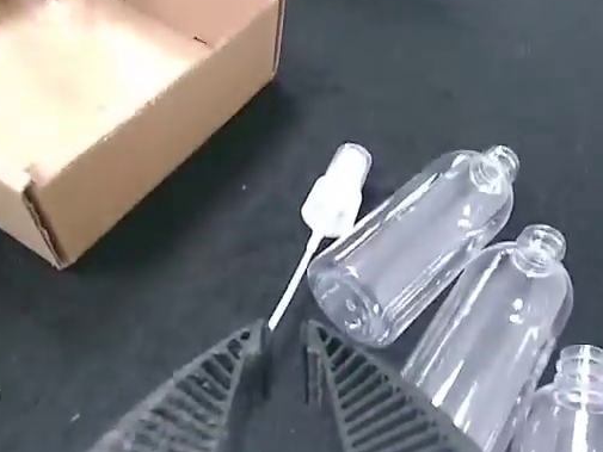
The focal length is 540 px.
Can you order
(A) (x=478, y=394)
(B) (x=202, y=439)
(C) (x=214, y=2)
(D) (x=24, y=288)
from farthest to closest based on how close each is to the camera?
(C) (x=214, y=2)
(D) (x=24, y=288)
(A) (x=478, y=394)
(B) (x=202, y=439)

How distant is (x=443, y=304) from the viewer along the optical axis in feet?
0.65

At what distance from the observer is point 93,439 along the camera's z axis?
0.18 m

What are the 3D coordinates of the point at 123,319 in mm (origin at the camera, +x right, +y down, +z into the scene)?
(-66, 34, 201)

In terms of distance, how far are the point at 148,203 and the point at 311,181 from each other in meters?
0.07

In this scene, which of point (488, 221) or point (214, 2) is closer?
point (488, 221)

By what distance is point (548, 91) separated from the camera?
27.9 cm

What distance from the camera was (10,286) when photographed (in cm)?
20.5

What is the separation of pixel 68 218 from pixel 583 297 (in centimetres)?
20.3

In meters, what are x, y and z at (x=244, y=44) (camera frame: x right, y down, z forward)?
(-0.023, -0.074, 0.226)

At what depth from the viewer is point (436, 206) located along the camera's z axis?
0.21 metres

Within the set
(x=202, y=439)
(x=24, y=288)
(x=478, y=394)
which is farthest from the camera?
(x=24, y=288)

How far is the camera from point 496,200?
0.22m

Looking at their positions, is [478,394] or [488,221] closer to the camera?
[478,394]

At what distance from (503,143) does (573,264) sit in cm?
6.7

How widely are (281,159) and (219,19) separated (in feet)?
0.24

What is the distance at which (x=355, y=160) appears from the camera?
22.7cm

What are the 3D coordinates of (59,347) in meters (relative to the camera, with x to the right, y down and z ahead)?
(-0.086, 0.043, 0.194)

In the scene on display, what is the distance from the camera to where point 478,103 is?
271 millimetres

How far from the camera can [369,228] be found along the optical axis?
200mm

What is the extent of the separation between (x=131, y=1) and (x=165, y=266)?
0.15 meters

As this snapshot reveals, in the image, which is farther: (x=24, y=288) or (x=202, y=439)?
(x=24, y=288)

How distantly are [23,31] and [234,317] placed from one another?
0.602ft
